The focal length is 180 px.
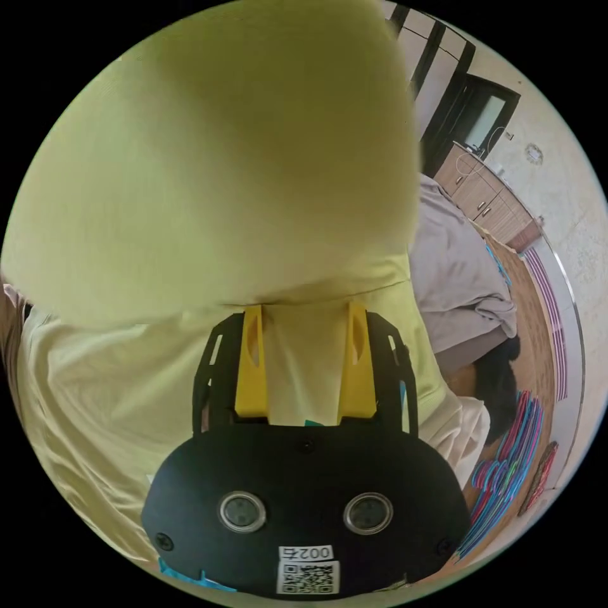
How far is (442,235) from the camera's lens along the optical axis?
0.37 meters

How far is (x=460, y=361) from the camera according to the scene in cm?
23.9

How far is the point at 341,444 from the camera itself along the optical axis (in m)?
0.04

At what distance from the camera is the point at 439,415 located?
179 millimetres

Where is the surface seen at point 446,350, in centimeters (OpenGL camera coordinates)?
(23.2, -7.3, -23.5)

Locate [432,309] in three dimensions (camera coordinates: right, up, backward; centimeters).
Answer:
(20.0, -0.5, -23.9)

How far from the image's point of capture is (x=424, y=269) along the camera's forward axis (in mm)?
286

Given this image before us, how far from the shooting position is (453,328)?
0.24 metres

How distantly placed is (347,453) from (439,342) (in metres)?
0.28

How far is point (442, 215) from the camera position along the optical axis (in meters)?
0.42

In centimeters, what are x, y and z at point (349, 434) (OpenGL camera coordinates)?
(1.4, -4.1, -4.7)

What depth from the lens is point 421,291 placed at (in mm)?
250

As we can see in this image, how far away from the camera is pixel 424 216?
37.6 centimetres

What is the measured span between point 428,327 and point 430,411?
12.7 cm

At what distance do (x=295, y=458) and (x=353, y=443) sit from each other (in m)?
0.02
